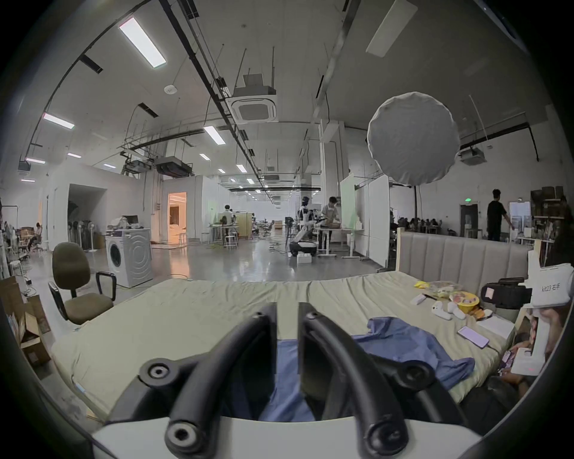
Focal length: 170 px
Of the two, the point at (x=243, y=162) and the point at (x=225, y=85), which is closest to the camera?
The point at (x=225, y=85), I think.
What depth would a depth sensor at the camera report for the point at (x=259, y=226), in m?
About 7.65 m.
Say the depth of the point at (x=366, y=174). Use m.
6.71 m, roughly.
